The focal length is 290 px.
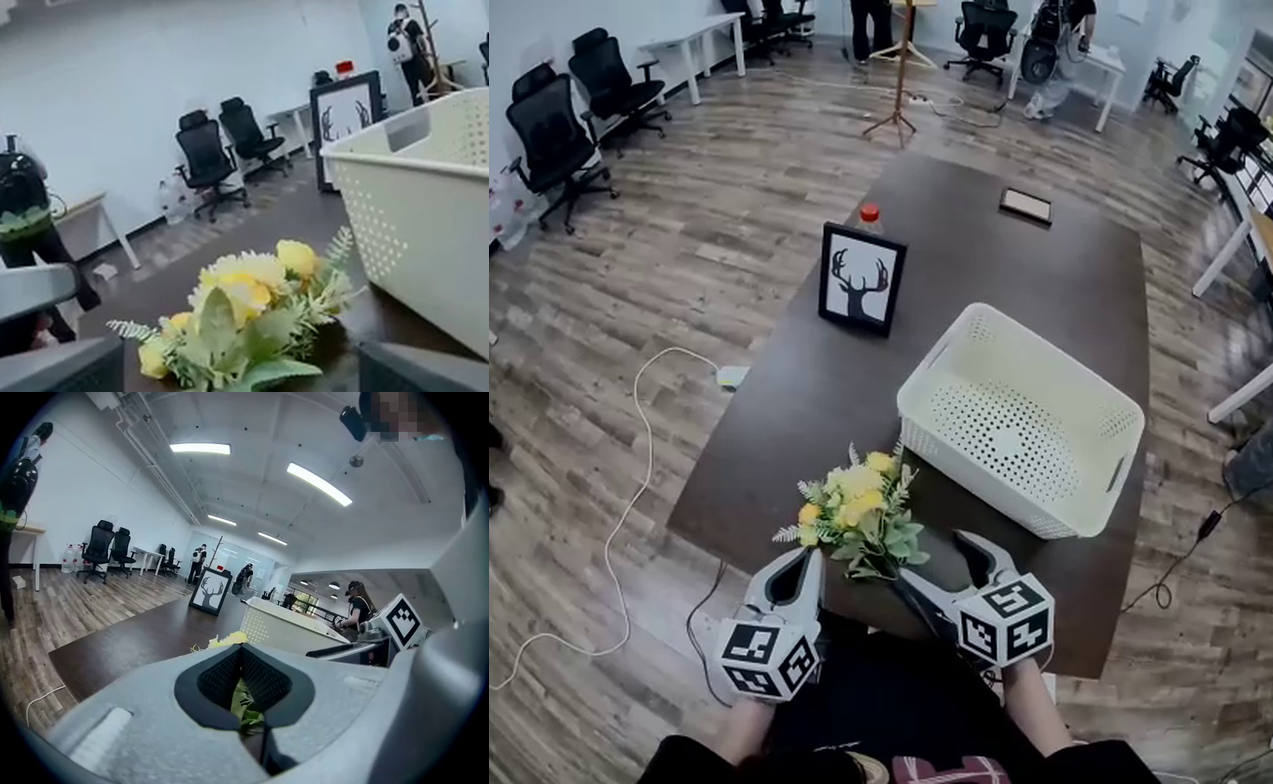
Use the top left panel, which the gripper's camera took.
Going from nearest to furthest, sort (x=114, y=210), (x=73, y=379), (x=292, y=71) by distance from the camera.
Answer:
(x=73, y=379)
(x=114, y=210)
(x=292, y=71)

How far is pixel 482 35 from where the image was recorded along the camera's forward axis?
3.16m

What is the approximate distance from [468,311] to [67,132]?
3.70 meters

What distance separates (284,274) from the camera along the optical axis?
235 millimetres

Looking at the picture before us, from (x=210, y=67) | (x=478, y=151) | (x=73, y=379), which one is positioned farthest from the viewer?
(x=210, y=67)

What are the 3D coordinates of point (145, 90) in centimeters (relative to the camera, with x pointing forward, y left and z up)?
(339.0, 122.8, 132.3)

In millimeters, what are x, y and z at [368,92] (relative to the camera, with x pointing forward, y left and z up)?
(446, -205, 173)

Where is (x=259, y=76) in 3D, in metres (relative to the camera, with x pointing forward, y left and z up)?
(4.112, -0.226, 1.765)

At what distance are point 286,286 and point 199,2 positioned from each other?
440.2cm

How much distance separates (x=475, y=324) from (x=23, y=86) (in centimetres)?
394.0

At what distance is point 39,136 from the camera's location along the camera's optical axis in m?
2.87

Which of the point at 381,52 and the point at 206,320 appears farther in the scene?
the point at 381,52

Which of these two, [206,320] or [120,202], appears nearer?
[206,320]

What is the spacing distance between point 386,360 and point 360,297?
22.3 cm

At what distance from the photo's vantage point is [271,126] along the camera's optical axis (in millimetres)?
4073

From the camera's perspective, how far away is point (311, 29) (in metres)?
4.46

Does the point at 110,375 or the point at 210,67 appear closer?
the point at 110,375

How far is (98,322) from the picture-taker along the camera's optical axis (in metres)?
0.39

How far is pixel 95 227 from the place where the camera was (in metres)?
3.20

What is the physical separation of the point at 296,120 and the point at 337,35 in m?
2.13

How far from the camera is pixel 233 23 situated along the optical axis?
385.0 centimetres

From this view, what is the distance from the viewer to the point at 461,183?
12.6cm

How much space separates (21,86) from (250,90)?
2958 millimetres
